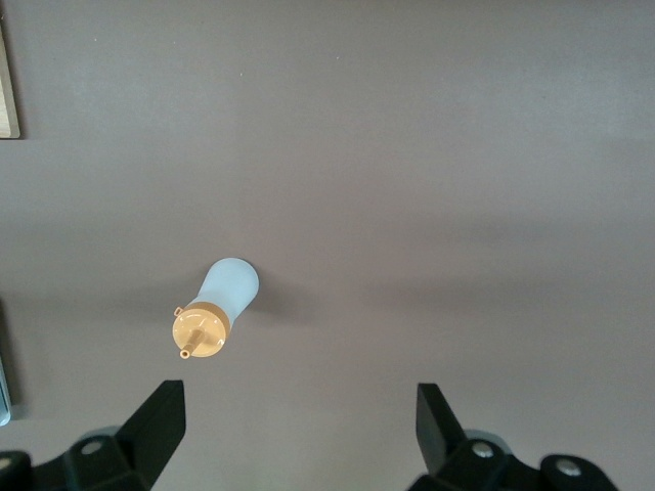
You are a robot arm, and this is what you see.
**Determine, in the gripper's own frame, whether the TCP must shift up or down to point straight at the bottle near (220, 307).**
To aim directly at the bottle near (220, 307), the end effector must shift, in its own frame, down.

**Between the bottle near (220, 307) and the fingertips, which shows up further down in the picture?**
The fingertips are further down in the picture.

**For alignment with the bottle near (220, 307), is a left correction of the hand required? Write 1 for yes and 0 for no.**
1

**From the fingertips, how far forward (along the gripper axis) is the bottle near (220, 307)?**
The fingertips would draw level with the bottle near (220, 307) after a forward move of 23.9 cm.

